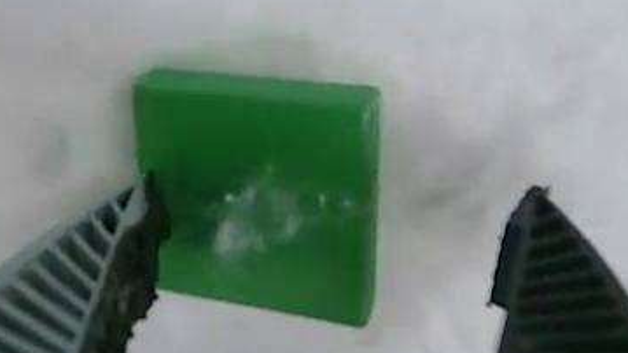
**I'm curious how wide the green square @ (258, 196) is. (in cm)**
3.1 centimetres or so.

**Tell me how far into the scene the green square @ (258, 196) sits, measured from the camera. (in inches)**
4.6 inches or so.

